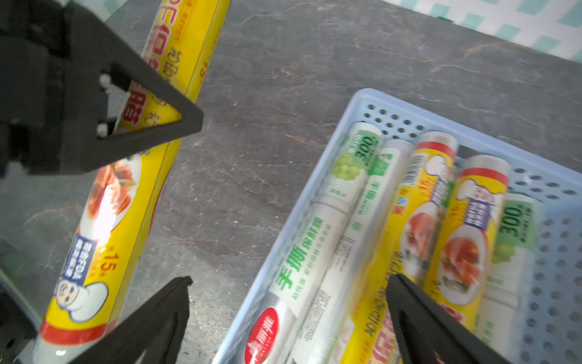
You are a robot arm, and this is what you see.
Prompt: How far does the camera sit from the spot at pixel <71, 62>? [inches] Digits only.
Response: 3.2

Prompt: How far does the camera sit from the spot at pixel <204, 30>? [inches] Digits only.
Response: 5.6

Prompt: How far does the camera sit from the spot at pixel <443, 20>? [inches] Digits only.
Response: 15.1

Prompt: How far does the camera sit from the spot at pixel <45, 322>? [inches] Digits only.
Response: 4.8

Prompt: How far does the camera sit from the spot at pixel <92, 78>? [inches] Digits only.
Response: 3.4

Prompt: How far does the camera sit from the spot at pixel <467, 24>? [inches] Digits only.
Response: 15.3

